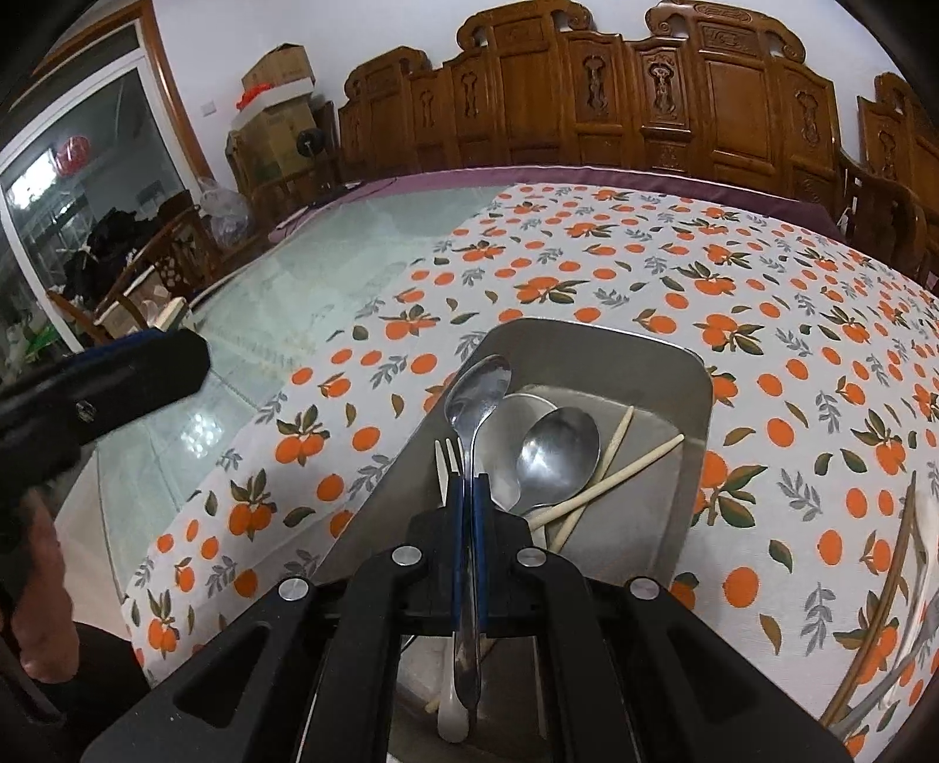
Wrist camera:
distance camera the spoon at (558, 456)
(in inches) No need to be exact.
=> 7
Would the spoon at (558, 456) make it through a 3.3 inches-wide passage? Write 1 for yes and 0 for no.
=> 1
